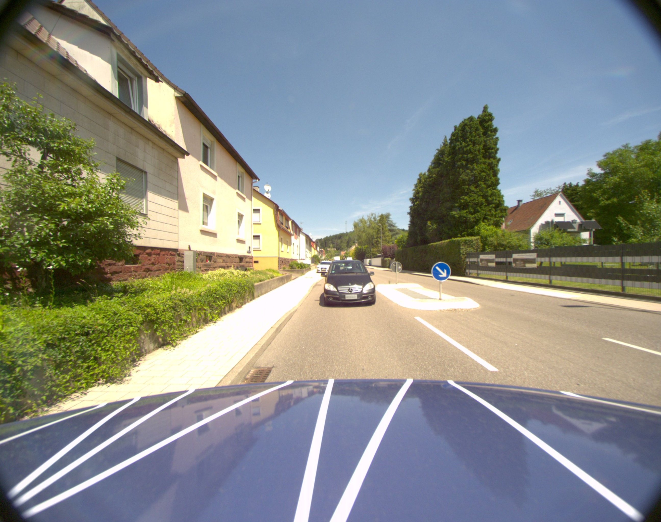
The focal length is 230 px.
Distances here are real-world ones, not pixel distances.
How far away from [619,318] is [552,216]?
30.6 m

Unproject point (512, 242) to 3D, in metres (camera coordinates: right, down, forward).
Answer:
(11.82, -1.35, 15.15)

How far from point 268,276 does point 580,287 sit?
13871 millimetres

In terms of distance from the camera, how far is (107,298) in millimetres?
5173

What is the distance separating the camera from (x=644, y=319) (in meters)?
5.88

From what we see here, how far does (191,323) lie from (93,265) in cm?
197

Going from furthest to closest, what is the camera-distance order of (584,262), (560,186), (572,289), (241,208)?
(560,186), (241,208), (572,289), (584,262)

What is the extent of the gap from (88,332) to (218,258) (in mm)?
9458

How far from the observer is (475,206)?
21.6 meters

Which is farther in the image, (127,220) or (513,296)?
(513,296)

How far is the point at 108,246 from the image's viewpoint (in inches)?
165

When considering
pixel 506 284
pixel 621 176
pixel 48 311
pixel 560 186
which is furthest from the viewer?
pixel 560 186

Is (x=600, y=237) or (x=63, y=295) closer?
(x=63, y=295)

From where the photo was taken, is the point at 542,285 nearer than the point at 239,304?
No

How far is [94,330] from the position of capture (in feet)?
9.39

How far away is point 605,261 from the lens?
27.0ft

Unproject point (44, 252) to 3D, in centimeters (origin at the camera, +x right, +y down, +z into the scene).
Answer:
(-430, -16, 348)

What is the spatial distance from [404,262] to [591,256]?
70.9 feet

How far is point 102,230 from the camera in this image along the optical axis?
3744 mm

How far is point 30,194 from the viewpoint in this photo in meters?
3.24

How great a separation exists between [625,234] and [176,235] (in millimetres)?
18032

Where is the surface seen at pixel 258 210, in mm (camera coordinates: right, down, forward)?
(-7959, -5690, 25086)

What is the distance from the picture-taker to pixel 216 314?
555 cm
